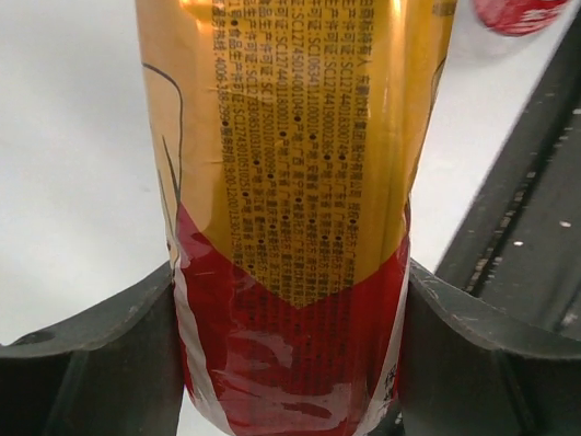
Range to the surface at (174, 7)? About 7.6cm.
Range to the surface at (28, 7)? About 39.2cm.
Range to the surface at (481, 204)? About 32.6cm.
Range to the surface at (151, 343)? About 9.8cm.
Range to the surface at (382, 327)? About 10.1cm.
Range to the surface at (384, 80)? About 7.7cm.
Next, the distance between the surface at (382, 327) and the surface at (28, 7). About 45.2cm.
